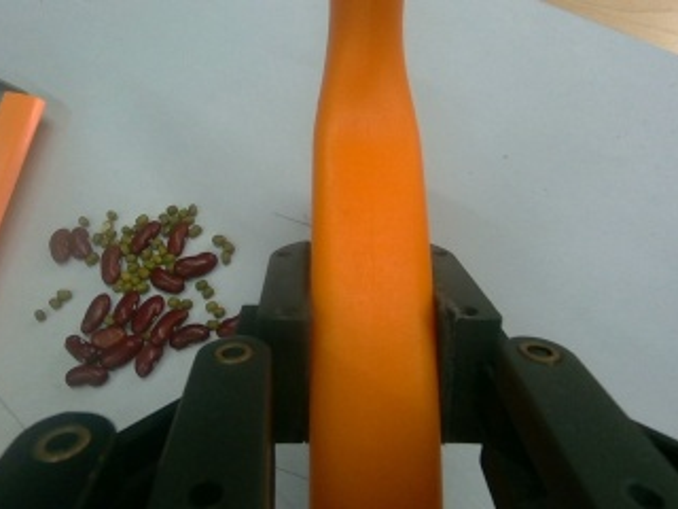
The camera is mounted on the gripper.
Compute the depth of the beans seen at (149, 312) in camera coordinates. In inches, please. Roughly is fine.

Roughly 7 inches.

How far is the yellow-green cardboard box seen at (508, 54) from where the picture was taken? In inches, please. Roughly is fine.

I can't spot any yellow-green cardboard box.

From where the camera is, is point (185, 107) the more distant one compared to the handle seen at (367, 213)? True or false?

True.

